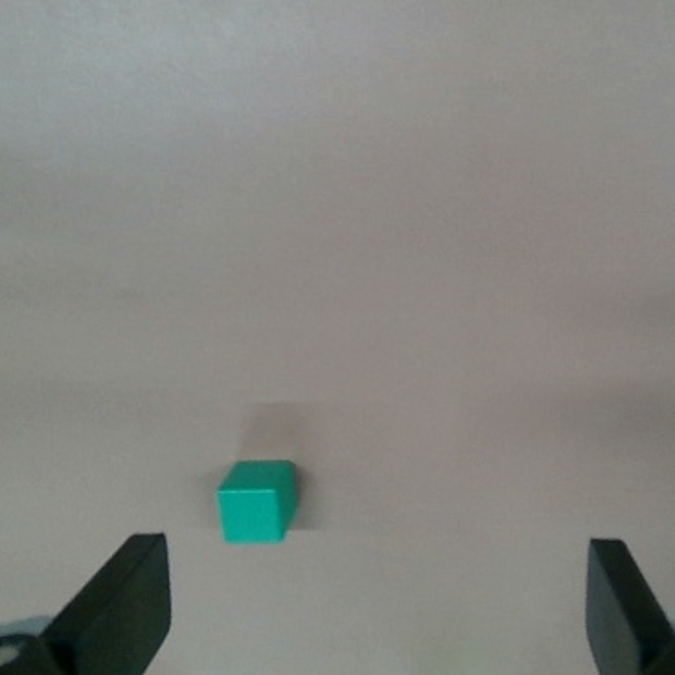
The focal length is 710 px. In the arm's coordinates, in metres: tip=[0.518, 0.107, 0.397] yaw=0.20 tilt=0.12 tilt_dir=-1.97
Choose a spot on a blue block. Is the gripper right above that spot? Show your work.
Blue block: at (258, 488)
Spot straight below the gripper: (449, 262)
Offset right in the picture ≈ -0.155 m
Offset up in the picture ≈ -0.180 m
Picture right, in the arm's axes = (cos(yaw), sin(yaw)) = (cos(0.20), sin(0.20)) = (0.980, 0.199)
Picture up, in the arm's axes = (-sin(yaw), cos(yaw)) = (-0.199, 0.980)
Move = offset right × picture right + offset up × picture up = -0.155 × (0.980, 0.199) + (-0.180) × (-0.199, 0.980) = (-0.116, -0.207) m
New position = tip + move = (0.518, 0.107) + (-0.116, -0.207) = (0.402, -0.100) m
Distance to move = √((-0.116)² + (-0.207)²) = 0.237 m
Lined up (within 0.02 m)? 0.237 ≥ 0.02, so no
